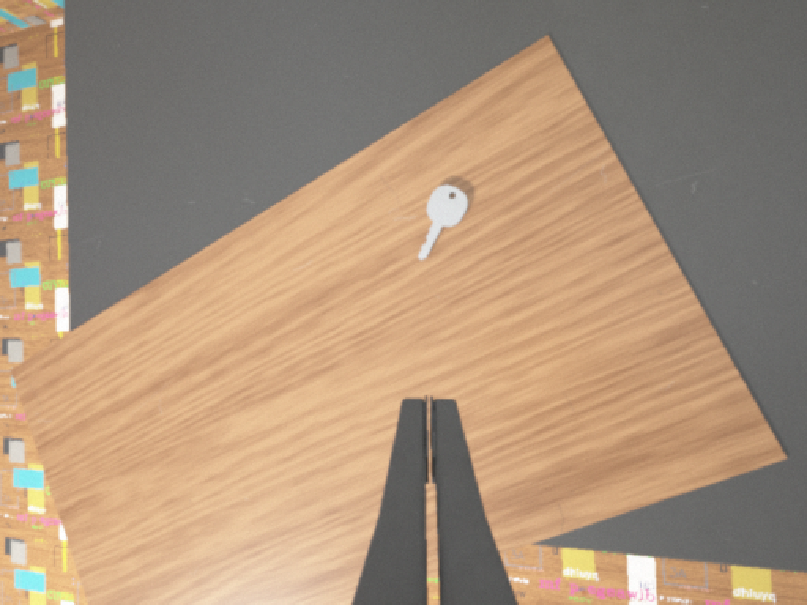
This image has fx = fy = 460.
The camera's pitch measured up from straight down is 16 degrees.
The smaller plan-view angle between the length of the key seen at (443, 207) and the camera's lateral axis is 61 degrees.
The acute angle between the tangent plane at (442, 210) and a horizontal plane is 0 degrees.
